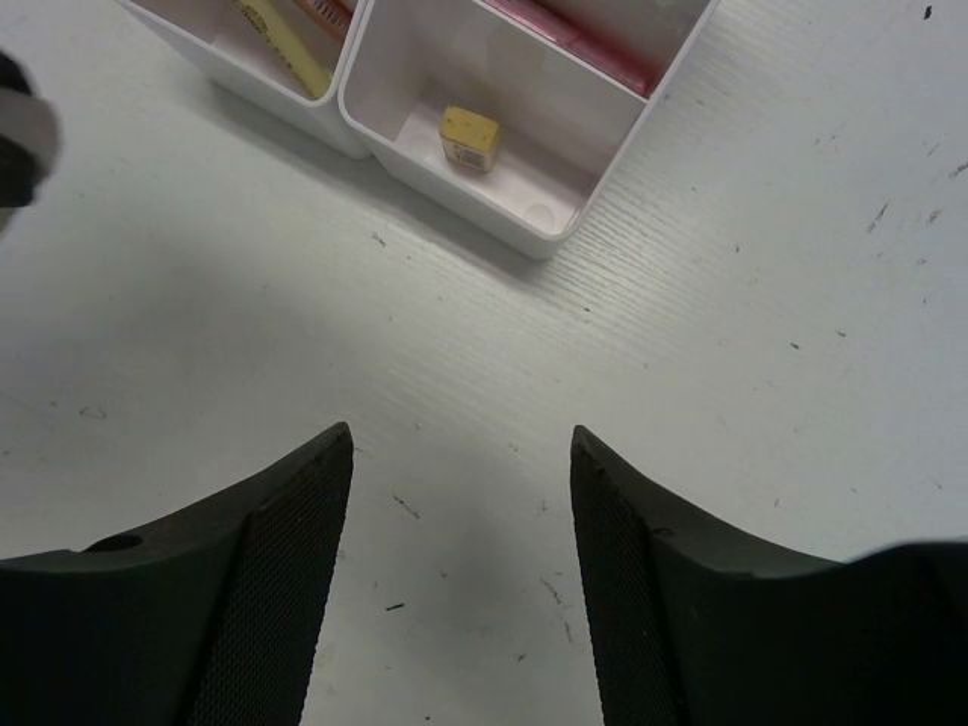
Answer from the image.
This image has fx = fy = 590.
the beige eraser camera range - 23.4 cm
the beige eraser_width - 2.3 cm
